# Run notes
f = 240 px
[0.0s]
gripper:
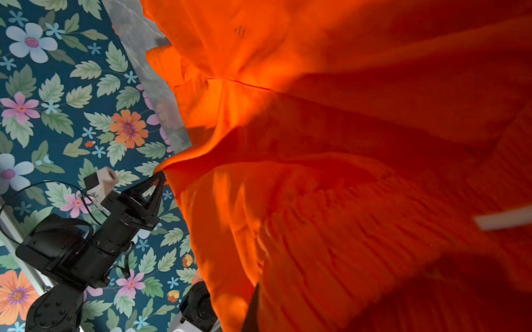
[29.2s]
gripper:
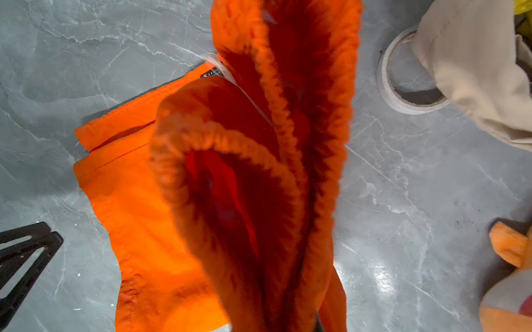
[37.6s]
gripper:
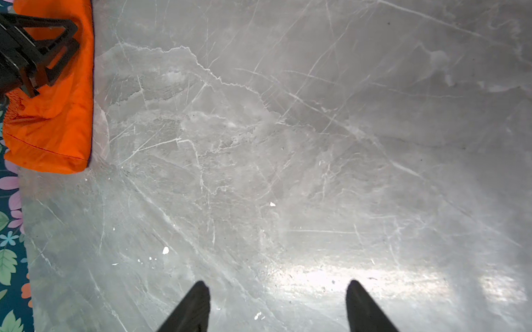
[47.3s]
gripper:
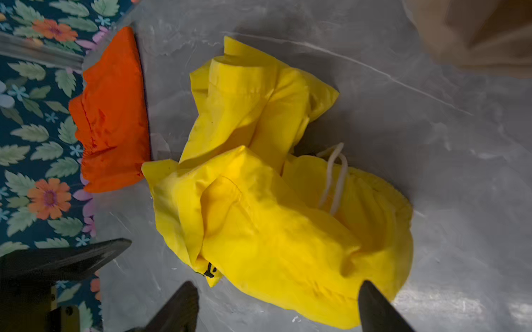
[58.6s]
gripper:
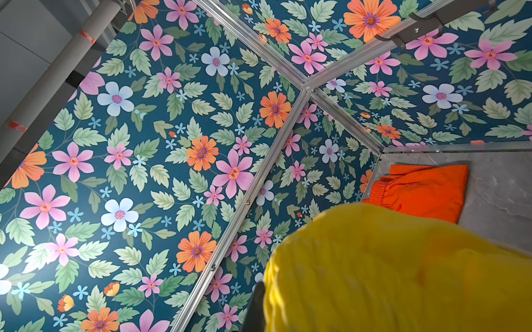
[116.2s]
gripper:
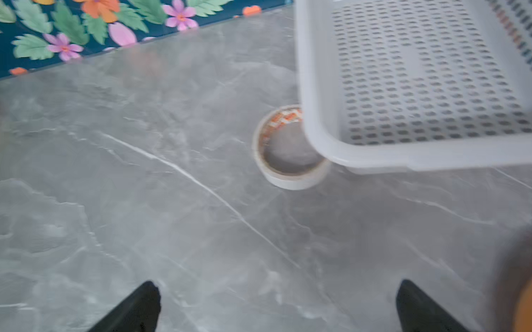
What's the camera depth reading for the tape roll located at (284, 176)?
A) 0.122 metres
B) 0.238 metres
B)
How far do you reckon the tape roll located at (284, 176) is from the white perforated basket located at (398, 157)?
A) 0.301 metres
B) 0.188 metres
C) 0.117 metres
C)
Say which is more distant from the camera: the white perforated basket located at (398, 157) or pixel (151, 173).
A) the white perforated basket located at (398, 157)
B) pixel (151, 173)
B)
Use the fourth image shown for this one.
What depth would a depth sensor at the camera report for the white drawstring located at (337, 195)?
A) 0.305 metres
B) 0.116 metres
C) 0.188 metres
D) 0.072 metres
C)
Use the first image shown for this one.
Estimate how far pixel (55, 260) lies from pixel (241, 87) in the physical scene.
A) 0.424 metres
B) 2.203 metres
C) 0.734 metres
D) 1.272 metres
A)
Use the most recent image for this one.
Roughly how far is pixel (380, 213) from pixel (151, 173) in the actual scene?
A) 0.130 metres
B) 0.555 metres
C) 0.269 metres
C)
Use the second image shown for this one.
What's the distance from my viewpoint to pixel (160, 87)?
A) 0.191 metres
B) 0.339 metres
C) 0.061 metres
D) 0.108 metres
B)
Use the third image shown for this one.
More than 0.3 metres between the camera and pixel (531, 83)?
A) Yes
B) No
B)
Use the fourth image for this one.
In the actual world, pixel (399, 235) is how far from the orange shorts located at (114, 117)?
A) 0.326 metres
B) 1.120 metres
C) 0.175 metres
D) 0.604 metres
D)
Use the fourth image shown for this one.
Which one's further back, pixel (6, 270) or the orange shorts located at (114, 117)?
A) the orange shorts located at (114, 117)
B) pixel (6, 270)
A)
